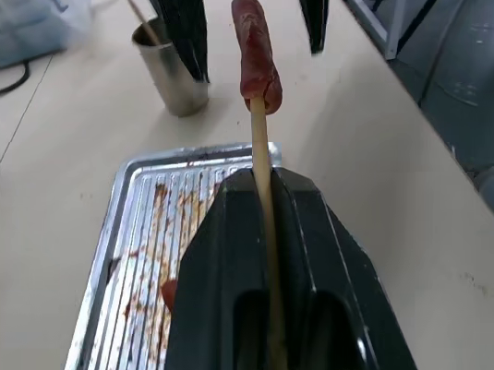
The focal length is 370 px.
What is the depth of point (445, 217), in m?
0.243
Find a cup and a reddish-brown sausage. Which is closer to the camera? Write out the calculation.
Cup: pixel (185, 96), depth ≈ 35.0 cm
Reddish-brown sausage: pixel (260, 80), depth ≈ 12.1 cm
Comparison: 12.1 < 35.0
Closer: reddish-brown sausage
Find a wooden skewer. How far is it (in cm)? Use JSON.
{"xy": [150, 31], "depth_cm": 34.2}
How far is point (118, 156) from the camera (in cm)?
34.5
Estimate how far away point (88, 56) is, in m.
0.504
